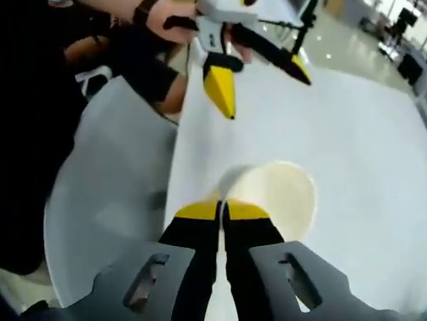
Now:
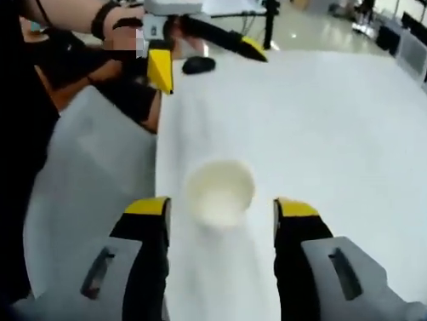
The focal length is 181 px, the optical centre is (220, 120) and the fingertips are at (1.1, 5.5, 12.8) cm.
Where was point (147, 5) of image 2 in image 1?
[202, 6]
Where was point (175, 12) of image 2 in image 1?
[232, 20]
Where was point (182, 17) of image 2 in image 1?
[236, 24]
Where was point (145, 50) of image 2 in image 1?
[202, 61]
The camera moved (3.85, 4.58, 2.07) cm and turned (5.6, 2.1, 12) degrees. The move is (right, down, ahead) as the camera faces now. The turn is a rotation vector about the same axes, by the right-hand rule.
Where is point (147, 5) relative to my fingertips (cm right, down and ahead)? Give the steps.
Same point in image 1: (202, 6)
Lens distortion: too large to triangulate
Depth by eye ~ 19.3 cm
Right of the camera ~ -9.8 cm
Down from the camera ~ -15.5 cm
From the fingertips = (right, down, depth) - fingertips = (-9.8, -15.5, 19.3) - (1.1, 5.5, 12.8) = (-10.9, -21.0, 6.5) cm
Between the fingers? no
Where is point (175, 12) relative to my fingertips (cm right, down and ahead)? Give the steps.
Same point in image 1: (232, 20)
Lens distortion: too large to triangulate
Depth by eye ~ 20.7 cm
Right of the camera ~ -6.0 cm
Down from the camera ~ -14.6 cm
From the fingertips = (right, down, depth) - fingertips = (-6.0, -14.6, 20.7) - (1.1, 5.5, 12.8) = (-7.1, -20.1, 7.9) cm
Between the fingers? no
